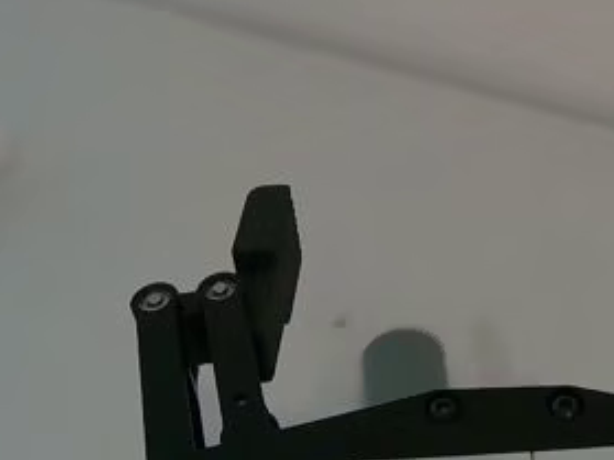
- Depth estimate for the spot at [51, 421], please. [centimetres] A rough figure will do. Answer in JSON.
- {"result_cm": 34}
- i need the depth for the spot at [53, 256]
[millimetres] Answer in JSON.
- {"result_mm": 405}
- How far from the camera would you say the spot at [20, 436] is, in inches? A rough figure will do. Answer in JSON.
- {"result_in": 13}
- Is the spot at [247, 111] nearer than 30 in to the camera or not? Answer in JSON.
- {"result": true}
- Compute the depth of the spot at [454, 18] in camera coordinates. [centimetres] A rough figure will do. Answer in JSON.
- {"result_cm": 47}
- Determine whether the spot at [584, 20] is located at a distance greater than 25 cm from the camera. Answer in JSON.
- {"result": true}
